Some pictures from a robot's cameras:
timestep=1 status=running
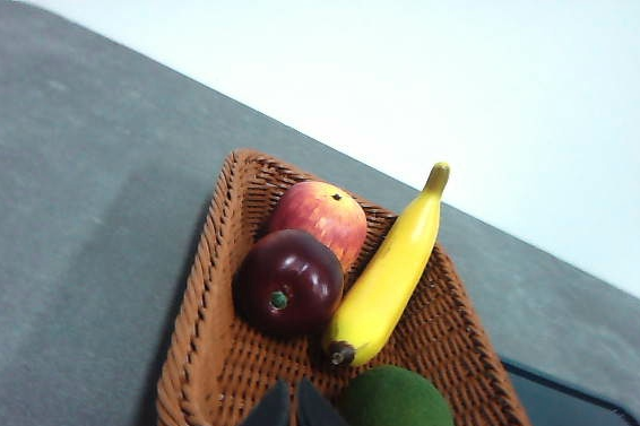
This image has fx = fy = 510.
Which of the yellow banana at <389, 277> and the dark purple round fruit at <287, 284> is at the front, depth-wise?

The dark purple round fruit

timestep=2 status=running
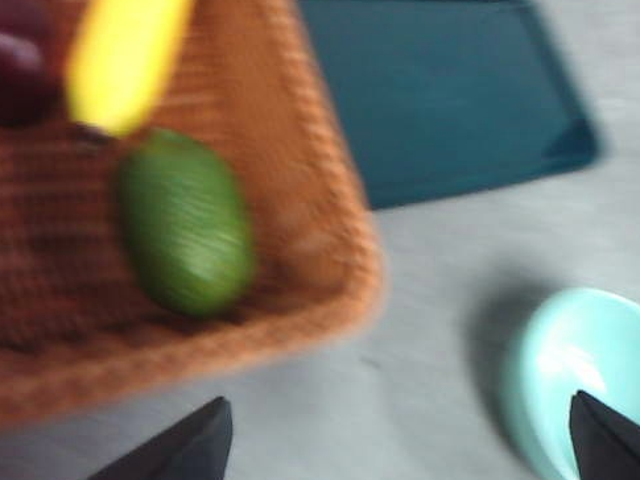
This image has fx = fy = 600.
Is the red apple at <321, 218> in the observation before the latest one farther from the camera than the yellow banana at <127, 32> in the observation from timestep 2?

Yes

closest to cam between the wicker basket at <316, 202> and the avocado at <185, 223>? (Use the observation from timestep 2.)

The avocado

